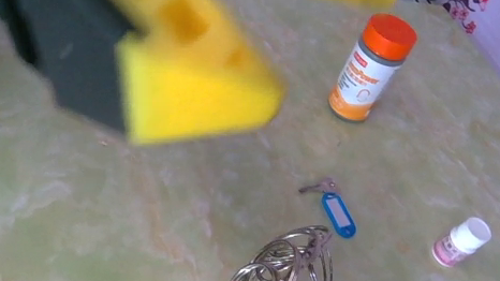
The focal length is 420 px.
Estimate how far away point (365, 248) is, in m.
0.39
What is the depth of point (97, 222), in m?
0.33
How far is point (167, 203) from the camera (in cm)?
35.7
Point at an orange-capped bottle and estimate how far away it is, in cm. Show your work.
Position in the image: (372, 69)
Edges: (345, 118), (399, 18)
Apparent size = √((399 - 345)² + (118 - 18)²) = 114 px
Real size ≈ 11.4 cm
Distance = focal length · real size / apparent size = 420 · 11.4 / 114 = 42.0 cm
